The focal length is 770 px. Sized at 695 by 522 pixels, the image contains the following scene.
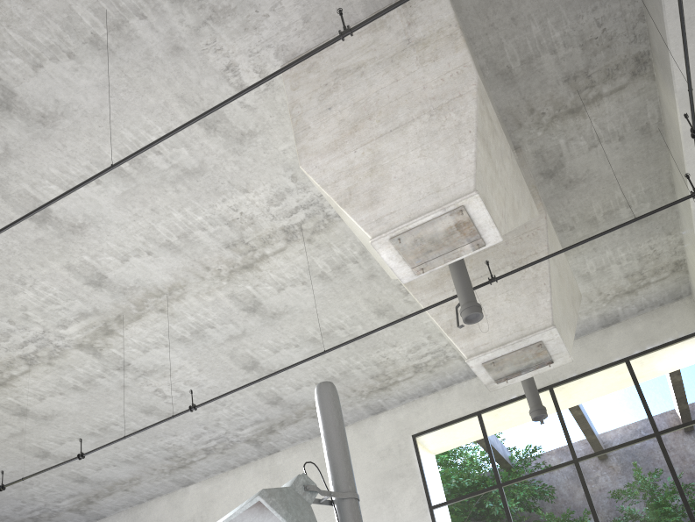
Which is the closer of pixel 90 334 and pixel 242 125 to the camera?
pixel 242 125

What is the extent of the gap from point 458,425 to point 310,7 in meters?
22.6

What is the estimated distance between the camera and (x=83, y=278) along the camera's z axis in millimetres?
11163

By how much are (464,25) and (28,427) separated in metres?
10.6

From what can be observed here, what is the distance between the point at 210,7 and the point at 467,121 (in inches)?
117

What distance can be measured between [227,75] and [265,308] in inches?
178

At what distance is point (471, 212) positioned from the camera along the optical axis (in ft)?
23.0

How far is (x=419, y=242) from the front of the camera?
7.19 meters

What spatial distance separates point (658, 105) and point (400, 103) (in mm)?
4477

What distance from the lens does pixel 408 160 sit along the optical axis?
741 centimetres

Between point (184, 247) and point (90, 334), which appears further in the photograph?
point (90, 334)

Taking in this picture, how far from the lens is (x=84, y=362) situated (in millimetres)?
12815

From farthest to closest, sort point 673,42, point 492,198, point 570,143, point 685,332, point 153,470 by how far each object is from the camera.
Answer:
1. point 153,470
2. point 685,332
3. point 570,143
4. point 673,42
5. point 492,198

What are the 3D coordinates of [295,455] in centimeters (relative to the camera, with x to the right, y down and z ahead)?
(-114, 428, 1661)

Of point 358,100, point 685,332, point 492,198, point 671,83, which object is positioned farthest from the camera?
point 685,332

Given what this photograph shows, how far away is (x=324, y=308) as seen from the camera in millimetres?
12798

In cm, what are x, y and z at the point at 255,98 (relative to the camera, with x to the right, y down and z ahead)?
(-106, -184, 927)

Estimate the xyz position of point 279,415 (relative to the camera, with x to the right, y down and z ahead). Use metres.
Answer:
(-1.40, 3.14, 15.50)

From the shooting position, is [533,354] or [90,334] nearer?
[533,354]

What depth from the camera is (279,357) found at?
13751 mm

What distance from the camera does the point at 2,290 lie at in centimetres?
1105

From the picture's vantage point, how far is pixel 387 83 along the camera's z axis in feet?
26.4

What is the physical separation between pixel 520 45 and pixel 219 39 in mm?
3435
